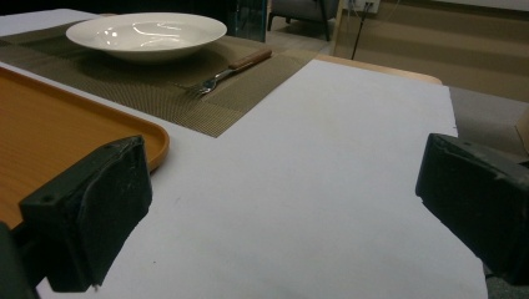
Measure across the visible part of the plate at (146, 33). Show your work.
Physical span ~ 18.8 cm
Edge pixels: (67, 37), (220, 37)
Span in the image = 220 - 67 = 153 px
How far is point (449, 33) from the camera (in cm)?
120.9
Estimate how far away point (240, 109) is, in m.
0.28
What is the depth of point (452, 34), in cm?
120.8
